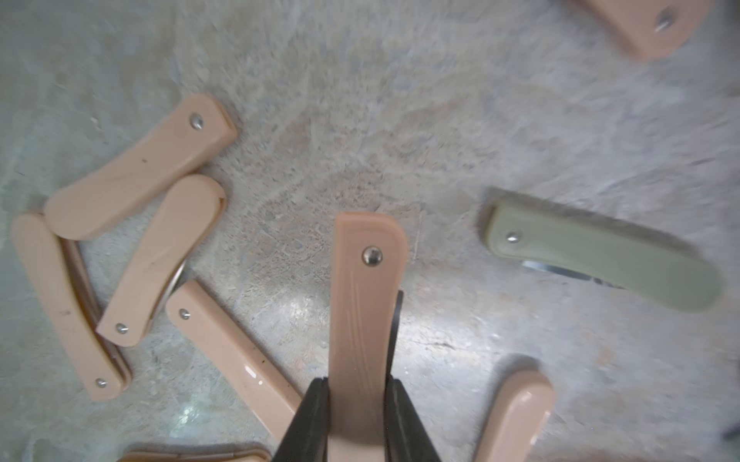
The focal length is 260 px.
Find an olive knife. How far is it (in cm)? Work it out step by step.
Location: (601, 260)
Opposite edges: (597, 282), (612, 230)
Span in pixels = √((612 − 597)² + (282 − 230)²) = 54 px
Actual span ≈ 2.1 cm
Depth = focal length × actual span ÷ span in pixels = 260 × 2.1 ÷ 54 = 10.1 cm
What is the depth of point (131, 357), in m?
0.144
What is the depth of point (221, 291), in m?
0.131
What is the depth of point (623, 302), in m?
0.117
